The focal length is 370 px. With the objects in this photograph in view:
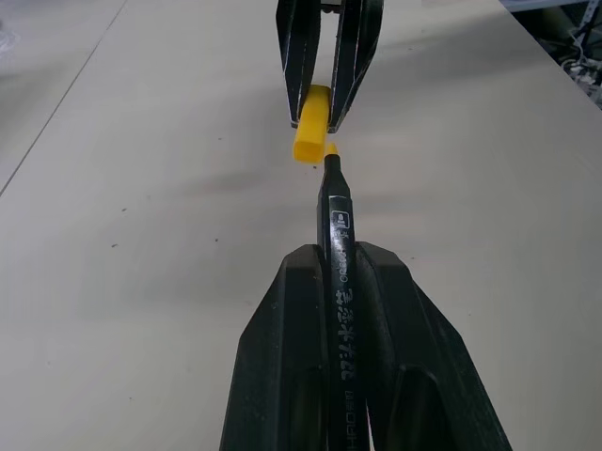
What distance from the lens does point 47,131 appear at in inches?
11.38

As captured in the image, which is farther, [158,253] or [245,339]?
[158,253]

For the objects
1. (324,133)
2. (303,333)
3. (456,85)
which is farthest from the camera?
(456,85)

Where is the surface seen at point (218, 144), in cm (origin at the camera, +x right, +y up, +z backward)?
(-5.4, 5.5, -24.1)

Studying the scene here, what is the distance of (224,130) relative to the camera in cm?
24.9

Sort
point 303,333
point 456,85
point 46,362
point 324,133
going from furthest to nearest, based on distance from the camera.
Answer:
point 456,85
point 46,362
point 324,133
point 303,333

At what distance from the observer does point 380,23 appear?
0.143 m

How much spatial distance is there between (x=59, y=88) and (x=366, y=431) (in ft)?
1.268

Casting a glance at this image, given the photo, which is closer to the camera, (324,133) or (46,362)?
(324,133)

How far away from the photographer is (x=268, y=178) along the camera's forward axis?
0.213 m

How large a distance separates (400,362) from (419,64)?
25.8 cm

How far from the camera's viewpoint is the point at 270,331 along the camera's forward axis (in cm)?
6.7

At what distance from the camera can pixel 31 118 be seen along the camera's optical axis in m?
0.306

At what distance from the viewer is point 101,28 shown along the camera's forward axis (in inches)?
15.92

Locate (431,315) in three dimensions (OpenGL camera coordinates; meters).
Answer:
(0.024, -0.016, -0.067)

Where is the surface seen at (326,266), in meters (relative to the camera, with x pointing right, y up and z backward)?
(0.006, -0.009, -0.089)

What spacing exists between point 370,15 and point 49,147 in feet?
0.839

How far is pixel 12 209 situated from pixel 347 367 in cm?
25.9

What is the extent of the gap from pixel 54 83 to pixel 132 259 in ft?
0.834

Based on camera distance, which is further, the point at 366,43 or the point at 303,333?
the point at 366,43

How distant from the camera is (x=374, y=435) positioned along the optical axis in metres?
0.066

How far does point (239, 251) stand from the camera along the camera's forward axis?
185 mm

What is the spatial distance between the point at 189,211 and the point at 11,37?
1.388 ft
